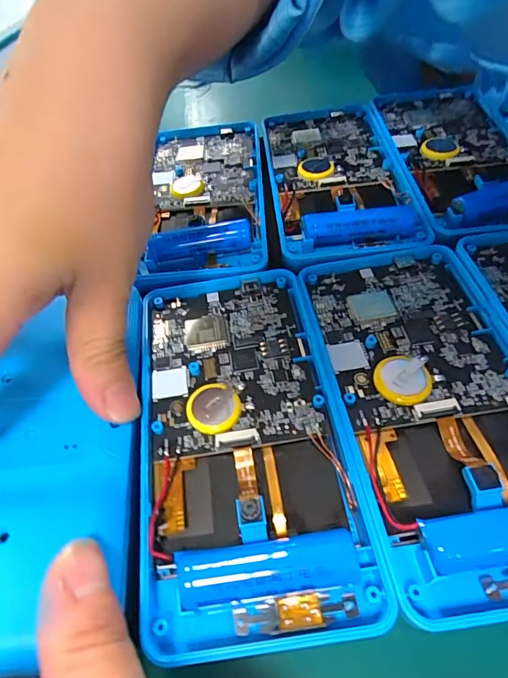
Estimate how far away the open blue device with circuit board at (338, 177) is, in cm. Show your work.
Opposite edges: (329, 109), (359, 257)
Real size ≈ 8.4 cm
Apparent size = √((359 - 329)² + (257 - 109)²) = 151 px
Focal length ≈ 430 px
Depth = focal length × real size / apparent size = 430 × 8.4 / 151 = 23.9 cm
